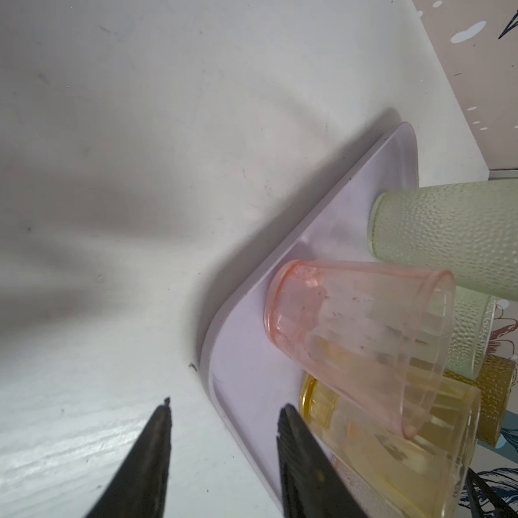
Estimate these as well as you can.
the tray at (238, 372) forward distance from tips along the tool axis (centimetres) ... 5.9
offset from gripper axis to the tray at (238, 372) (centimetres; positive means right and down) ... [0.9, 4.5]
